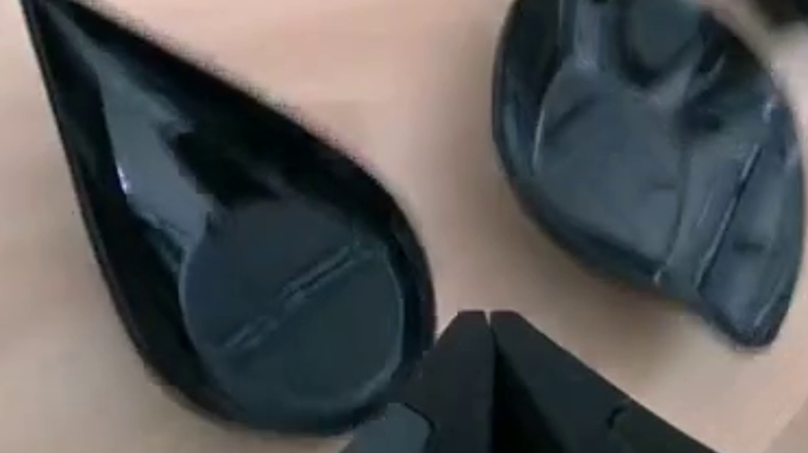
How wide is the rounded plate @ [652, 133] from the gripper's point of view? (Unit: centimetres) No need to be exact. Maybe 8 cm.
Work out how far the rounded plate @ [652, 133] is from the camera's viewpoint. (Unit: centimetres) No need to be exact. The depth is 17 cm.
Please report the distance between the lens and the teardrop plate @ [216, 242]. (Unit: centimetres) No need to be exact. The camera is 13 cm from the teardrop plate @ [216, 242].
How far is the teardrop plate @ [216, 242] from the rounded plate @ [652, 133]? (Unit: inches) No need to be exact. 4 in or so.
